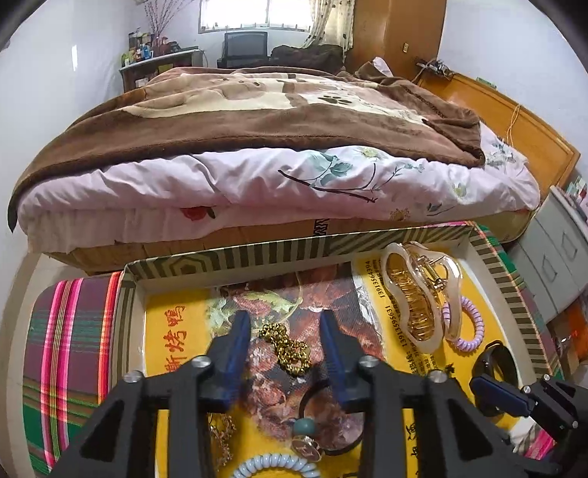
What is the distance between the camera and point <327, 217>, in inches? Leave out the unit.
18
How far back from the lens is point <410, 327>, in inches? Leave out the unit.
6
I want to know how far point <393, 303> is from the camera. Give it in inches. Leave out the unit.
7
